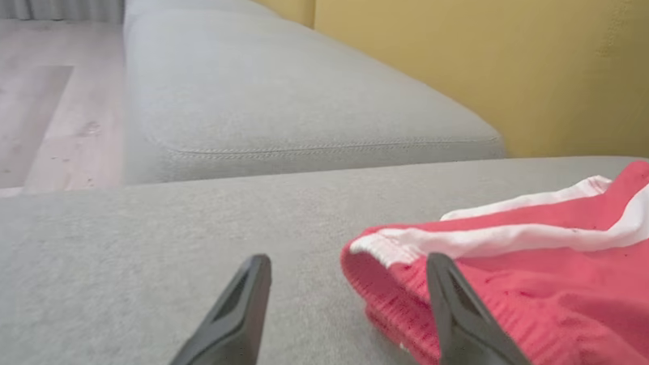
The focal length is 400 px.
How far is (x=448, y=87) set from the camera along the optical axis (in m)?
0.839

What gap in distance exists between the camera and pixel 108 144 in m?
1.254

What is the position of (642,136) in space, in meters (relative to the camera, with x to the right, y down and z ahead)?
(0.550, -0.083, 0.659)

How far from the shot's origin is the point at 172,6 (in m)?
1.385

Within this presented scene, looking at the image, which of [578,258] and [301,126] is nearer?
[578,258]

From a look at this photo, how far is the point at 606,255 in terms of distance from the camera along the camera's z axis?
230 mm

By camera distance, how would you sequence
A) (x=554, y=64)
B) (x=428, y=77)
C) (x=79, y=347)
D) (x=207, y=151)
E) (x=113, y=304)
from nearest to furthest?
(x=79, y=347)
(x=113, y=304)
(x=207, y=151)
(x=554, y=64)
(x=428, y=77)

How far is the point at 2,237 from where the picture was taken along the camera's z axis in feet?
0.726

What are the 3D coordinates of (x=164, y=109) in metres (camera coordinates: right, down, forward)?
(-0.206, -0.092, 0.538)

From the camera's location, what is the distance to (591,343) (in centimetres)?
10.9

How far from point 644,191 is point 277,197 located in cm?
28.8

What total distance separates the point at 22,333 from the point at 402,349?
0.520 feet

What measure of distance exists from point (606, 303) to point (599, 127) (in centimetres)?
59.1

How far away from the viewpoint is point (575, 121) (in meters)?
0.613

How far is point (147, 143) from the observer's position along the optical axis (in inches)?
19.40

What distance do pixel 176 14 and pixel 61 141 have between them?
1.677 feet

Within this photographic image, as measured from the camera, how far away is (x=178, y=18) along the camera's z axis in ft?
3.691

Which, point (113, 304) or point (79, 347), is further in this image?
point (113, 304)

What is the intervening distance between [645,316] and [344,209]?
7.01 inches

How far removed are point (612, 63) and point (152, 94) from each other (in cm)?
66.9

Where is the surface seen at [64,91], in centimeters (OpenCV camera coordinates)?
(-100.5, -34.7, 162.6)

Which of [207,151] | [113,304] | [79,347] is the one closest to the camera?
[79,347]

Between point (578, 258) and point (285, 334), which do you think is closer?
point (285, 334)
